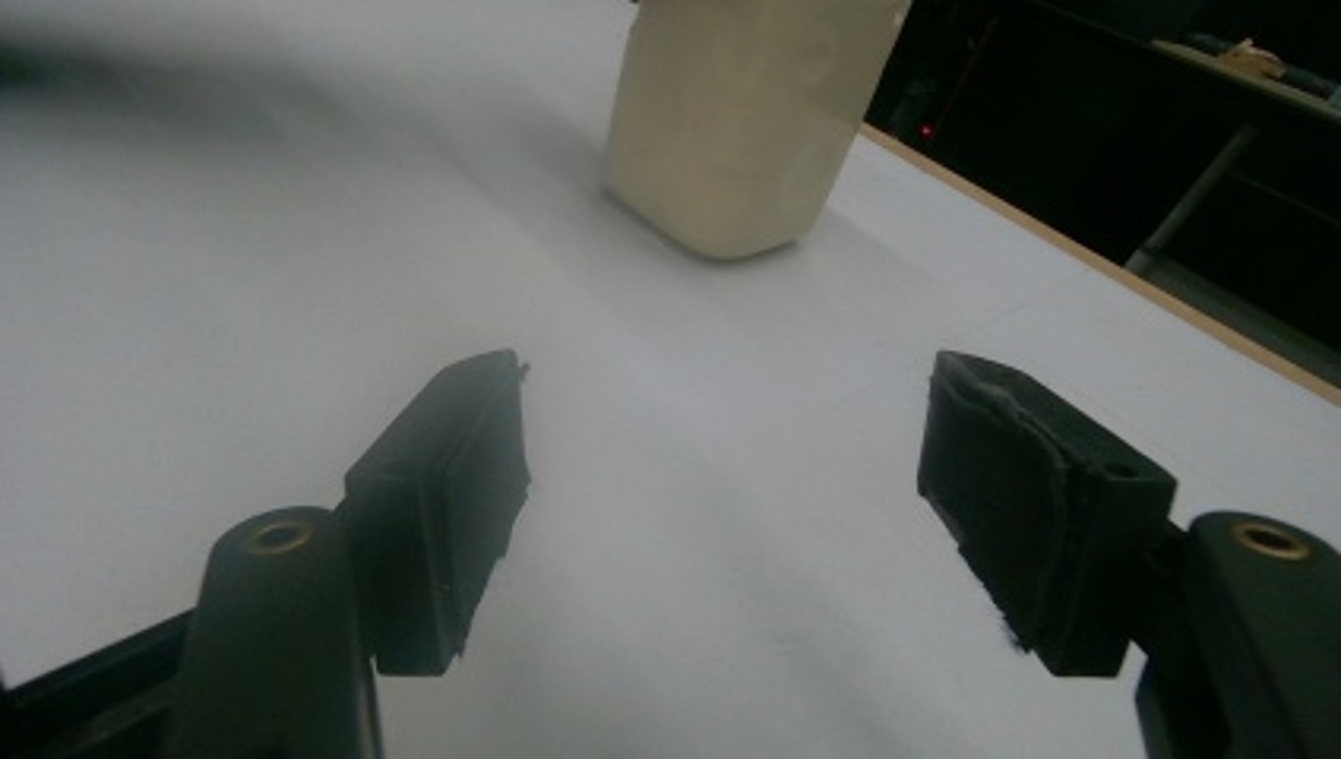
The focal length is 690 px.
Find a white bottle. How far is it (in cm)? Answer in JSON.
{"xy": [751, 71], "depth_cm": 22.8}
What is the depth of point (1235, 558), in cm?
6.1
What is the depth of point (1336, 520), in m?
0.260
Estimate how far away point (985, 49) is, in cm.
172.6
